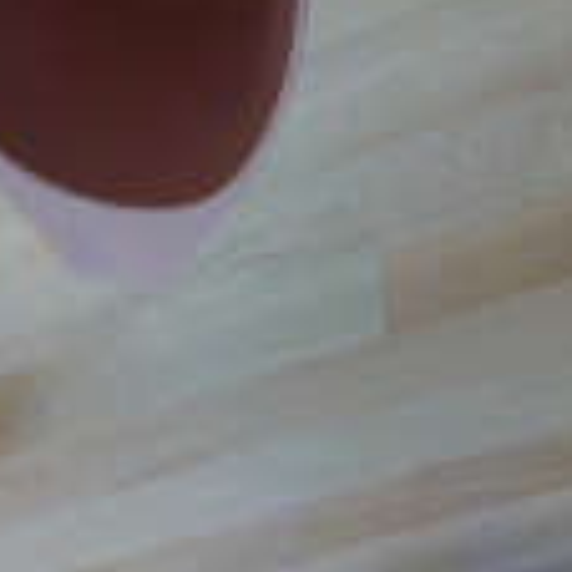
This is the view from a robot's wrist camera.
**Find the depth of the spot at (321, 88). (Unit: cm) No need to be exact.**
24 centimetres.

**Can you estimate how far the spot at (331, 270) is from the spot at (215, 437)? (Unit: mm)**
94 millimetres.

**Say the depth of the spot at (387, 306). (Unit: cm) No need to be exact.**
29 centimetres.

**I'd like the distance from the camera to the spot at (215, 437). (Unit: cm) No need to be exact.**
32 centimetres.

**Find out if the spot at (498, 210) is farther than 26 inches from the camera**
No.

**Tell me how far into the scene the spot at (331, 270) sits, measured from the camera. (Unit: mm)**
279 millimetres.

